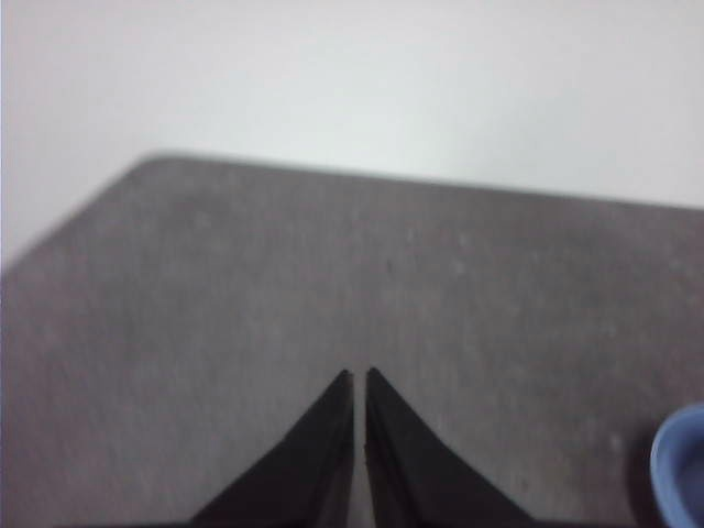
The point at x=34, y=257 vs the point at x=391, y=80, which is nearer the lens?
The point at x=34, y=257.

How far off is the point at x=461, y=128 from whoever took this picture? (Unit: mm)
About 714 millimeters.

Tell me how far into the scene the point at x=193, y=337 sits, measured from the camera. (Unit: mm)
About 389 millimeters.

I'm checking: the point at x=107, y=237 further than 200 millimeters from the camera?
Yes.

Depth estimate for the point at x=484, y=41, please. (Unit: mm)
About 655 millimeters.

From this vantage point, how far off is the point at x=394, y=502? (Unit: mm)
About 81 millimeters.

